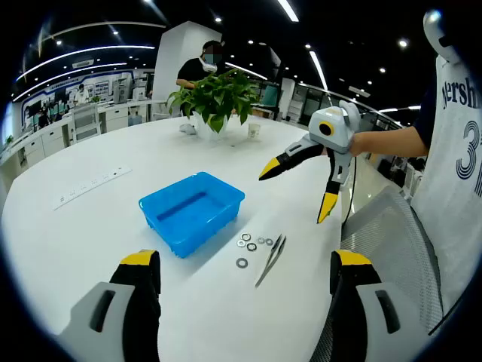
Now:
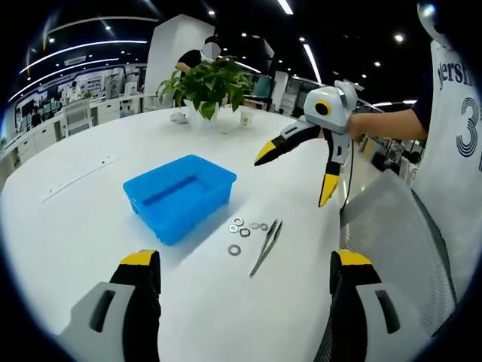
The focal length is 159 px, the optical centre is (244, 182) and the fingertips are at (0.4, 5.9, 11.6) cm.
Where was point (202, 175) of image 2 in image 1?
[211, 191]
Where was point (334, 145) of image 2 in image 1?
[335, 165]
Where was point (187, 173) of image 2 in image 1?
[198, 189]
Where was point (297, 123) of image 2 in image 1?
[301, 140]
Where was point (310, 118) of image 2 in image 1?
[314, 136]
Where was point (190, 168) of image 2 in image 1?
[200, 185]
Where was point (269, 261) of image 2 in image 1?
[273, 272]
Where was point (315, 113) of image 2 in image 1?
[319, 133]
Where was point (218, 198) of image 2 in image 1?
[227, 215]
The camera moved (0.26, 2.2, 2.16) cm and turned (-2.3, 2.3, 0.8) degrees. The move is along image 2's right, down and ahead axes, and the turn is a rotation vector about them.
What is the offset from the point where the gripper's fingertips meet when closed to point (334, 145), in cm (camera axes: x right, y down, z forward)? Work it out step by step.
Match in image 1: (335, 165)
Lens distortion: too large to triangulate
Estimated depth ≈ 21.9 cm
Right of the camera ≈ 14.2 cm
Down from the camera ≈ -5.7 cm
Offset = (right, down, depth) − fingertips = (14.2, -5.7, 21.9) − (0.4, 5.9, 11.6) = (13.8, -11.6, 10.3) cm
If I closed now, would that point be between the fingertips? no
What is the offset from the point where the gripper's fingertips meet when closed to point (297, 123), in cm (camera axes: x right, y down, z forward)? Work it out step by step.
Match in image 1: (301, 140)
Lens distortion: too large to triangulate
Estimated depth ≈ 26.7 cm
Right of the camera ≈ 9.7 cm
Down from the camera ≈ -10.8 cm
Offset = (right, down, depth) − fingertips = (9.7, -10.8, 26.7) − (0.4, 5.9, 11.6) = (9.3, -16.7, 15.1) cm
If I closed now, would that point be between the fingertips? no
